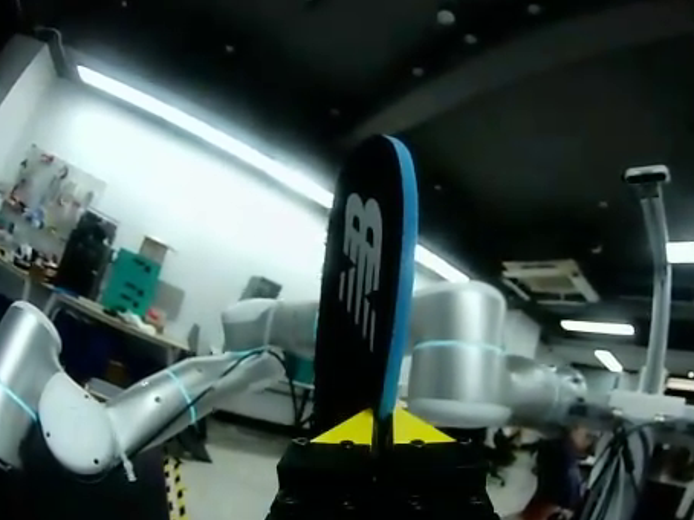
> Of the spot at pixel 612,380 and the spot at pixel 178,403, which has the smaller depth?
The nearer one is the spot at pixel 178,403.
> Which of these is closer to the viewer: the spot at pixel 243,508 or the spot at pixel 468,361?
Looks like the spot at pixel 468,361.
> What depth does the camera see the spot at pixel 529,338 at? Round it.
4.3 m, roughly.
> Please give distance of the spot at pixel 413,360 from the spot at pixel 158,300. Round it.
Just about 2.9 m.
